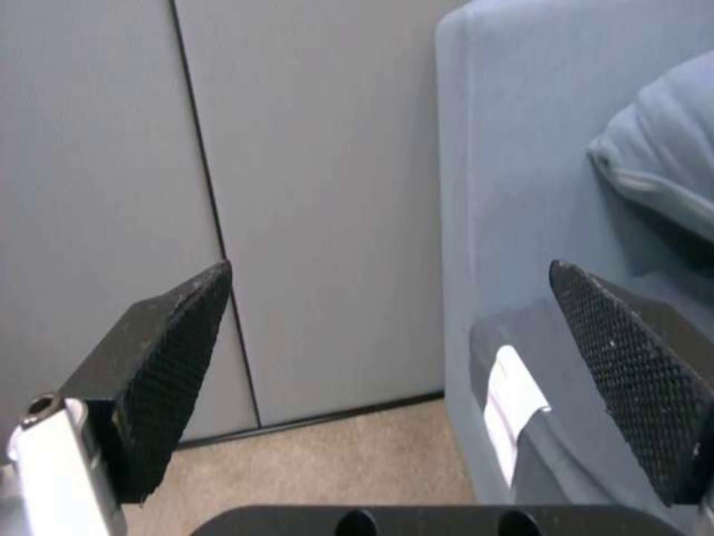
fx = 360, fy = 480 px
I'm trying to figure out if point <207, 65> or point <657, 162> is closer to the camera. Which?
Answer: point <657, 162>
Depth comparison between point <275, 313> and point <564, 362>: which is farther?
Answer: point <275, 313>
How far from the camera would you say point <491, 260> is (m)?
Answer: 0.512
